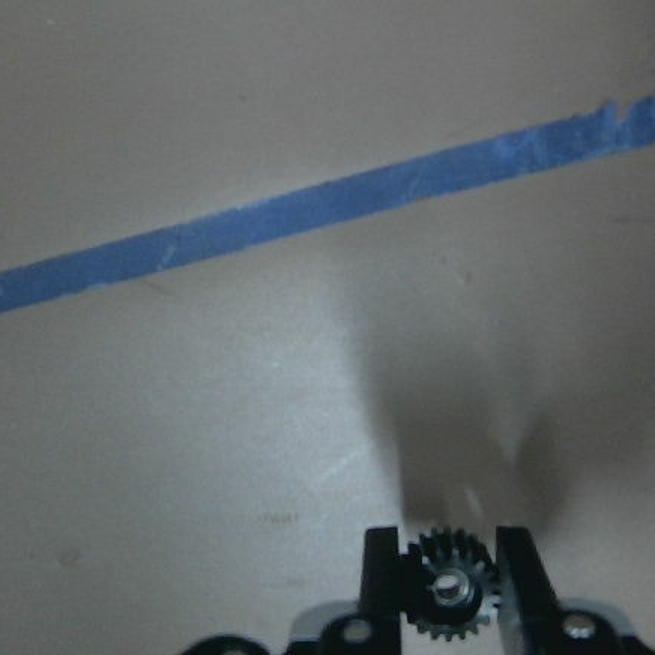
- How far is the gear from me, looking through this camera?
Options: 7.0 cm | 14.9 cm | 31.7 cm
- 14.9 cm
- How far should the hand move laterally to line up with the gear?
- right by 0.1 cm
